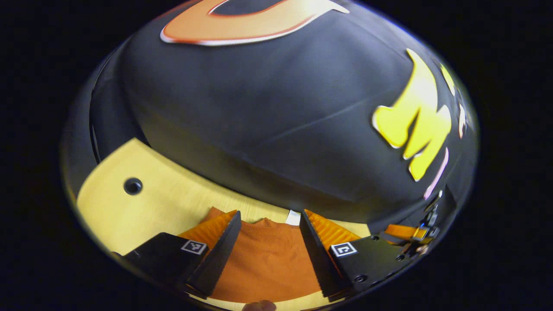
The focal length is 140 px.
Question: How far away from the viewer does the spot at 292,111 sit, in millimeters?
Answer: Around 173 mm.

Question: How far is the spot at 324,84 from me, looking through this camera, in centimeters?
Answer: Estimated at 14.3 cm.

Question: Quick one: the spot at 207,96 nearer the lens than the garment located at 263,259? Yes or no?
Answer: Yes.

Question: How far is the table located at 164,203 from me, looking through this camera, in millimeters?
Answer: The camera is 215 mm from the table located at 164,203.

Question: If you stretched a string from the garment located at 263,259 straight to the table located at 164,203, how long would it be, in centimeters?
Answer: Close to 25.5 cm.

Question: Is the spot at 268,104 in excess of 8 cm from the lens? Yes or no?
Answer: Yes.

